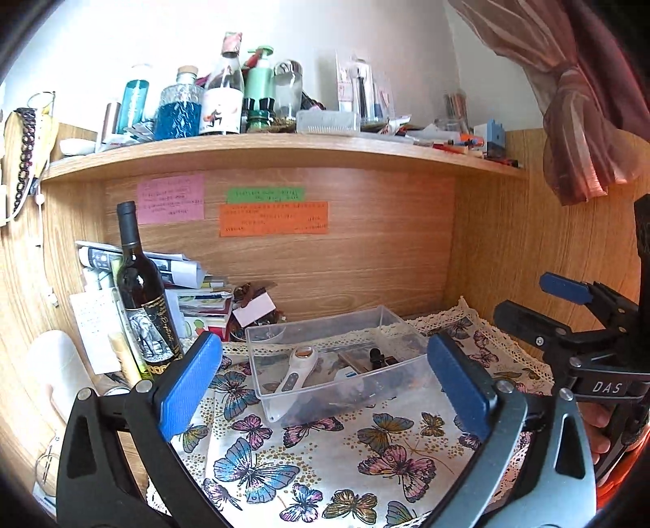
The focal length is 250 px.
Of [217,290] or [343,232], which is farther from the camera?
[343,232]

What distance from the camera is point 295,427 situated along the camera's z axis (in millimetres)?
270

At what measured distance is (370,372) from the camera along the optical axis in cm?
28.1

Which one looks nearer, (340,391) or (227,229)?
(340,391)

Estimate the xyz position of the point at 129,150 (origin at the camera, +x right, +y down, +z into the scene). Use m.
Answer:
(-0.203, -0.116, 0.180)

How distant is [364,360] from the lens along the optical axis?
1.353ft

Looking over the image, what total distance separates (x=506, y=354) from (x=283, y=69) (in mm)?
639

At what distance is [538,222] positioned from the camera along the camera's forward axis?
0.310 meters

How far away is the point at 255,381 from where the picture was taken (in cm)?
26.0

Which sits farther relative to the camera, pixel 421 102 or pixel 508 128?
pixel 421 102

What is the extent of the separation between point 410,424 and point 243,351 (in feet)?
0.932

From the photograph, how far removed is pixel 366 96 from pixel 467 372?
1.540 ft

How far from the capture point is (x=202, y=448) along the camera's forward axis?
21.3 centimetres

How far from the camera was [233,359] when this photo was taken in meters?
0.375

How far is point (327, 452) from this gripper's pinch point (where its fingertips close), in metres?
0.215

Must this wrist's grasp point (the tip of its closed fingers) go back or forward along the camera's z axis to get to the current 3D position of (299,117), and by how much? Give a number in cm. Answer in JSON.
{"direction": "forward", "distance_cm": 7.9}

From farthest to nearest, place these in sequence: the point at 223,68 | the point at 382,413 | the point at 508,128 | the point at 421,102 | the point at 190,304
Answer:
1. the point at 421,102
2. the point at 508,128
3. the point at 190,304
4. the point at 382,413
5. the point at 223,68

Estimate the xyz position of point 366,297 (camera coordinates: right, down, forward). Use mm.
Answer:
(92, 76, 550)

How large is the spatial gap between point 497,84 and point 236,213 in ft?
2.115

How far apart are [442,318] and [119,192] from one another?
0.739 meters

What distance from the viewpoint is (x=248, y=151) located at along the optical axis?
24.3 cm

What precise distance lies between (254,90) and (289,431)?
1.615ft

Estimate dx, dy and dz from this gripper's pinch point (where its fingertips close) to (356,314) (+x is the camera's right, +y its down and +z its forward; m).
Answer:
(0.057, 0.057, 0.306)

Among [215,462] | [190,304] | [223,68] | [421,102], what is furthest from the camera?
[421,102]

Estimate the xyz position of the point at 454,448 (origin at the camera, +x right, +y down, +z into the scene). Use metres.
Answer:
(0.162, 0.232, 0.215)

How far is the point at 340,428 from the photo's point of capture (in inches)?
10.64

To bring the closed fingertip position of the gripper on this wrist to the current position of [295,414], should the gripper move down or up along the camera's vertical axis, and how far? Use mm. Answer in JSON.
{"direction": "down", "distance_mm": 151}
